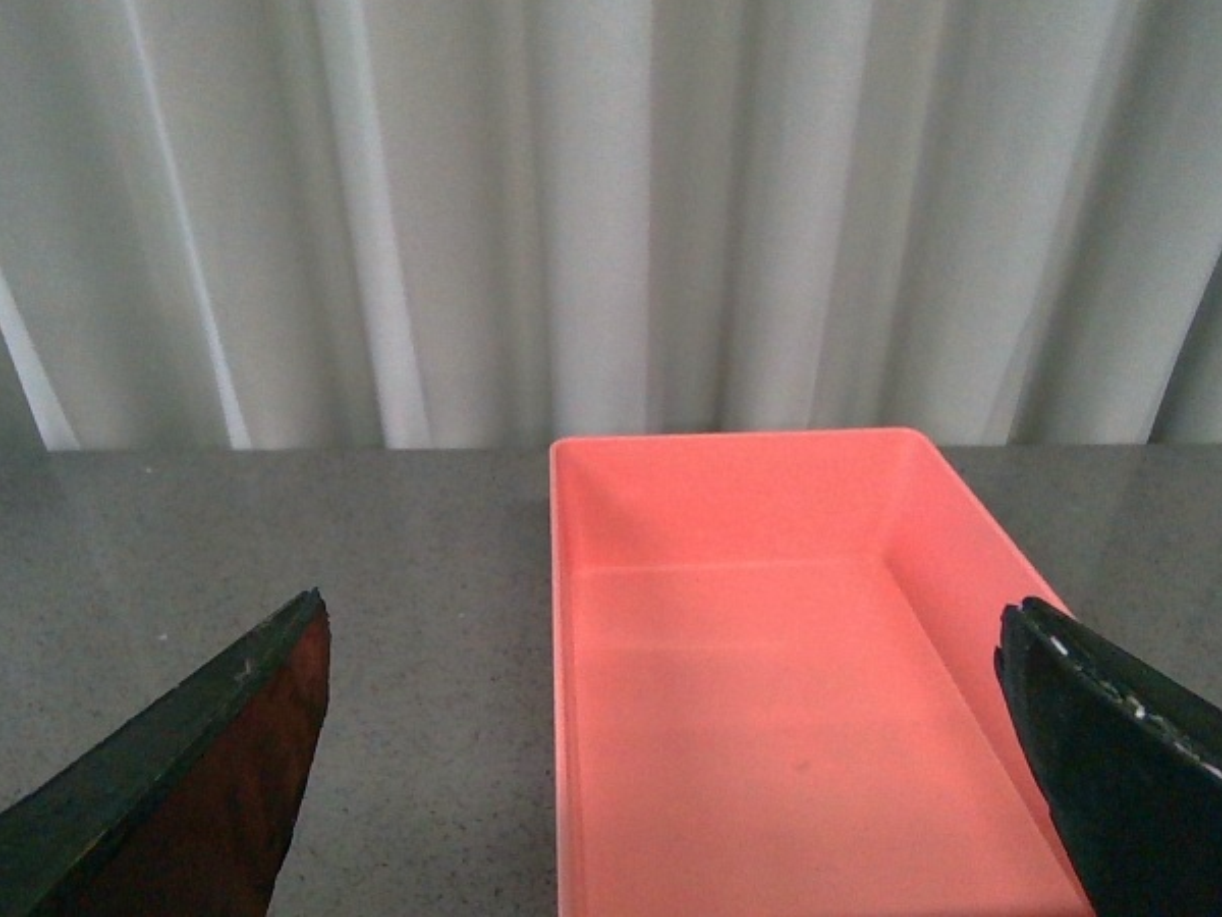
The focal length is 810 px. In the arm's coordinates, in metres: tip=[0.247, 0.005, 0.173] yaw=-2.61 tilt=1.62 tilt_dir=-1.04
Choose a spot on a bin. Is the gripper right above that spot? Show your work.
Bin: pixel (791, 651)
Going straight down, the gripper lands: below the image
Offset right in the image ≈ 0.108 m
Offset up in the image ≈ 0.304 m
Image right, in the arm's axes = (cos(yaw), sin(yaw)) = (cos(-2.61), sin(-2.61)) = (-0.862, -0.507)
Image up, in the arm's axes = (-sin(yaw), cos(yaw)) = (0.507, -0.862)
Move = offset right * image right + offset up * image up = 0.108 * (-0.862, -0.507) + 0.304 * (0.507, -0.862) = (0.061, -0.317) m
Target = tip + move = (0.247, 0.005) + (0.061, -0.317) = (0.308, -0.312) m
Length of the move = sqrt(0.061^2 + (-0.317)^2) = 0.323 m
Lined up (within 0.02 m)? 0.323 >= 0.02, so no
